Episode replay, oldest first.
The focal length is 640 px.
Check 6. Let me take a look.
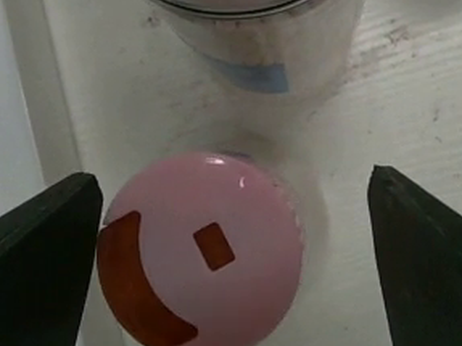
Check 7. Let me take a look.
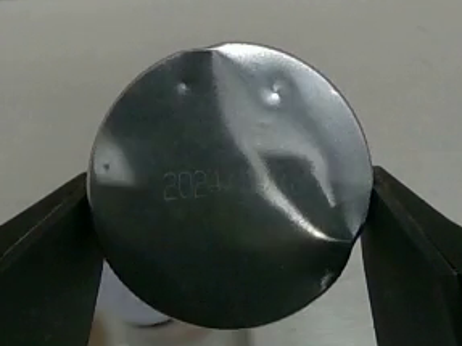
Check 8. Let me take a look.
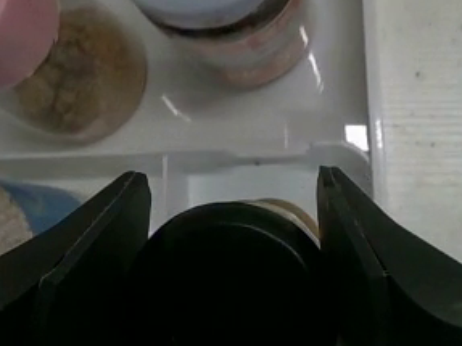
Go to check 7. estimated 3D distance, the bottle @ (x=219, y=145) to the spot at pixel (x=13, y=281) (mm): 47
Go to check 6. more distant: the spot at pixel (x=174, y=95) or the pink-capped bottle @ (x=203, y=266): spot at pixel (x=174, y=95)
